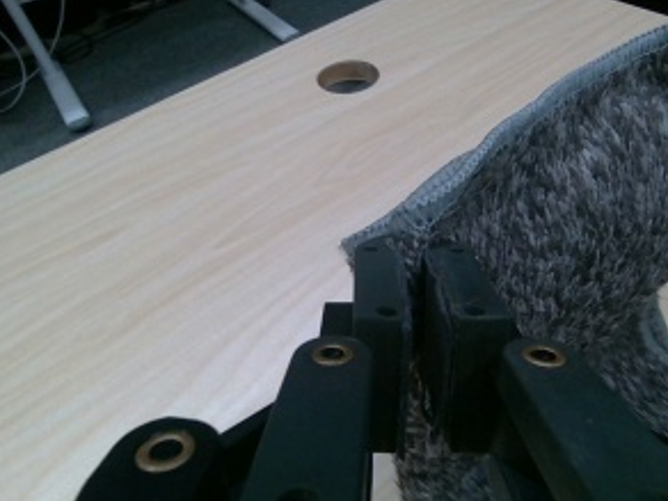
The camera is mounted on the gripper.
which one is more distant the surface at (520, 424) or the surface at (637, 280)
The surface at (637, 280).
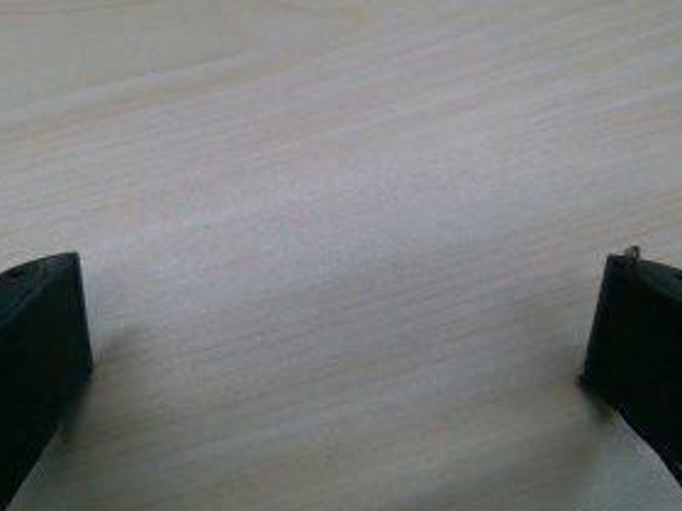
which one is more distant the surface at (649, 79) or the surface at (266, 254)
The surface at (649, 79).
